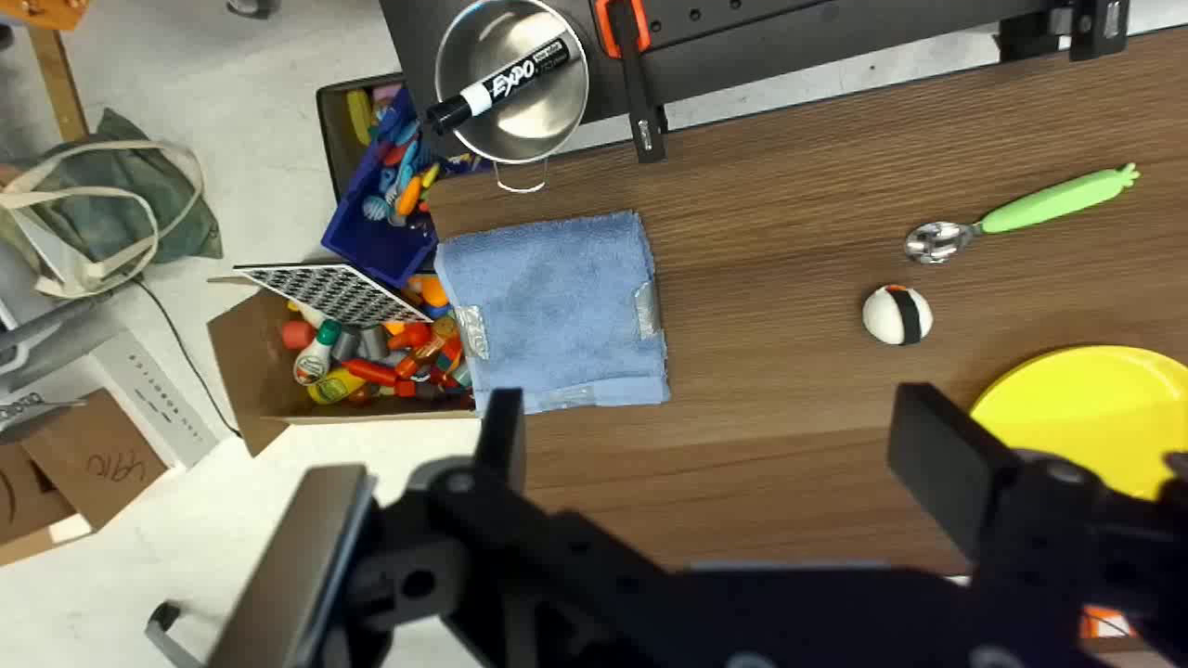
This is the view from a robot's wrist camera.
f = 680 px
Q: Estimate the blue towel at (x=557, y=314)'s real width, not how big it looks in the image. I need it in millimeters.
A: 173 mm
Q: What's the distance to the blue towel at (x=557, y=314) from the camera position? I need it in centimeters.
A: 57.1 cm
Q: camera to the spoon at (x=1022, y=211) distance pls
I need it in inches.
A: 19.3 in
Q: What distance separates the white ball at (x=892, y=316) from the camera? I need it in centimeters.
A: 52.3 cm
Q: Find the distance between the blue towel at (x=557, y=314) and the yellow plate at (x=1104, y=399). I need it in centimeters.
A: 44.1 cm
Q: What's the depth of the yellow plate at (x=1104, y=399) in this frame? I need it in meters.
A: 0.538 m
